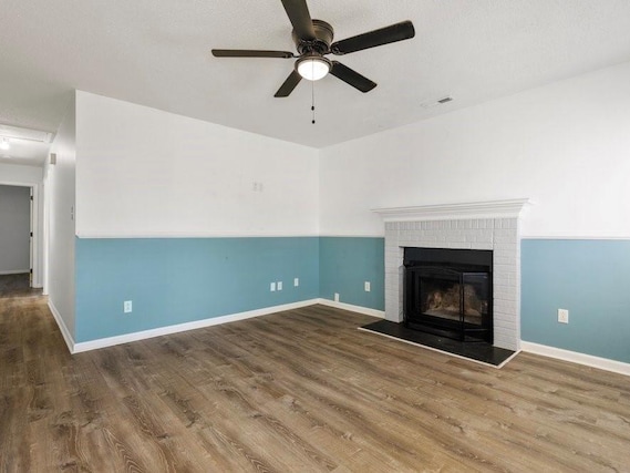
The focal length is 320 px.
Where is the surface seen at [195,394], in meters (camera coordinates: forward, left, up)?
(2.33, 0.86, -1.14)

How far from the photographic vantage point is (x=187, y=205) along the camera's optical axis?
3853 millimetres

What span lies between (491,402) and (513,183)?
2128 millimetres

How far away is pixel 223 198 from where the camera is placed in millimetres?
4173

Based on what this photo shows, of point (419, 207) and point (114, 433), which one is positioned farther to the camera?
point (419, 207)

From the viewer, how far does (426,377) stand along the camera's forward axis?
2.62m

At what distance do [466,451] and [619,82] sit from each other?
3.12m

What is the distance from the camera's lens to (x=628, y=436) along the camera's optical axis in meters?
1.88

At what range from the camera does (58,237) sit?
168 inches

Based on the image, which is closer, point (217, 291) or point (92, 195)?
point (92, 195)

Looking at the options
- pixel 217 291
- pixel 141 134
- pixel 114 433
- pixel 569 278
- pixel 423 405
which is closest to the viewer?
pixel 114 433

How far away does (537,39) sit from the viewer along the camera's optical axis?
234 cm

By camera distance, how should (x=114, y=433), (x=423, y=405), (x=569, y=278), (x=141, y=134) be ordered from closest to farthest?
(x=114, y=433), (x=423, y=405), (x=569, y=278), (x=141, y=134)

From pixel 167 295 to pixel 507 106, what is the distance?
415cm

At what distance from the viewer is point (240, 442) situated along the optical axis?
5.94 ft

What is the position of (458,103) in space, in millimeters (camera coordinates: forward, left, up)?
(3460, -1525, 1410)

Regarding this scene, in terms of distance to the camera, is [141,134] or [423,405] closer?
[423,405]

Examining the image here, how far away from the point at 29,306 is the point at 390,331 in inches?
217

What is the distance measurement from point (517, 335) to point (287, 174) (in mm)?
3511

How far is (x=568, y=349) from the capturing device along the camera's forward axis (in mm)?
2953

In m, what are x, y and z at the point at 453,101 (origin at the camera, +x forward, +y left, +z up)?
(3.40, -1.44, 1.41)

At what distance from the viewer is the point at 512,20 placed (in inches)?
84.3

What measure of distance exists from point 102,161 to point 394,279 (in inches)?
139
